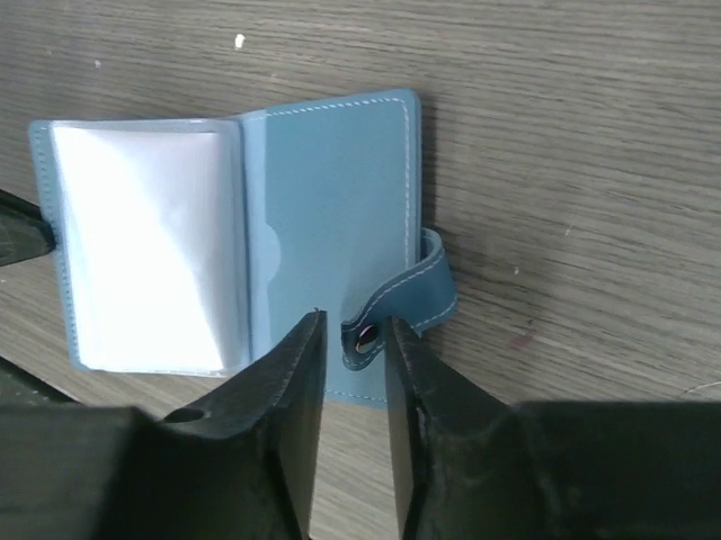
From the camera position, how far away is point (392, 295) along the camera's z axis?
0.145 metres

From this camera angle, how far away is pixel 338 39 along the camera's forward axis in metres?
0.169

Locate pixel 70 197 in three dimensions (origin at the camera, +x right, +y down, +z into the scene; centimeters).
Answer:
(-10.6, -2.6, 17.6)

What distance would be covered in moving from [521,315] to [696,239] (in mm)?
52

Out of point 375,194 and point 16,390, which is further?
point 16,390

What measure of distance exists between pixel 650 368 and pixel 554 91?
3.38 inches

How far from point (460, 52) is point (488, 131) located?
26 mm

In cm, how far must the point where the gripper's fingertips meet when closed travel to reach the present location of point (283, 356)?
4.5

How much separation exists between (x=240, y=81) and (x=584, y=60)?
12.2 centimetres

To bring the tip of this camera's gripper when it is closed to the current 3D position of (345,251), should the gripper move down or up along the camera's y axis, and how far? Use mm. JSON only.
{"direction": "up", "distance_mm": 24}

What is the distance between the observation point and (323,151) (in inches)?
6.37

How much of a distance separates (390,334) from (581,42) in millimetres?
99

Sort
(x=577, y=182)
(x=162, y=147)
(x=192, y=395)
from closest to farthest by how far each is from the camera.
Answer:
(x=577, y=182)
(x=162, y=147)
(x=192, y=395)

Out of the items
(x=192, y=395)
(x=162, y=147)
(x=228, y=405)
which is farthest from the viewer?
(x=192, y=395)

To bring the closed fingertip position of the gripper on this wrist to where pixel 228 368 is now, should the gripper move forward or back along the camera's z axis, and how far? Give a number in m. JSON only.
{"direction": "forward", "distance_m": 0.037}

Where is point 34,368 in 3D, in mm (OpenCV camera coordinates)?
(-185, 56, 273)

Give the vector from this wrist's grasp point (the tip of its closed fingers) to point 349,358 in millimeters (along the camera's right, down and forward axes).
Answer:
(0, 10, 1)

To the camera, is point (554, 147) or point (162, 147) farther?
point (162, 147)

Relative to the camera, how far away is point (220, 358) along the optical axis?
0.185m

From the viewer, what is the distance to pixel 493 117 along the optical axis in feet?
0.495

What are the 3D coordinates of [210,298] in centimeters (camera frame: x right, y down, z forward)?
(-5.5, 1.1, 17.9)

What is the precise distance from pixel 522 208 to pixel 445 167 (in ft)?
0.092

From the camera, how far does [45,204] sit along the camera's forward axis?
0.611ft

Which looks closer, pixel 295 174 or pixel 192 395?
pixel 295 174

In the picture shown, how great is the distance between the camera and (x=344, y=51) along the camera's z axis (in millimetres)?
169

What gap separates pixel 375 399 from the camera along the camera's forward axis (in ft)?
0.582

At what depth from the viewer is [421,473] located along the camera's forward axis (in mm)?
69
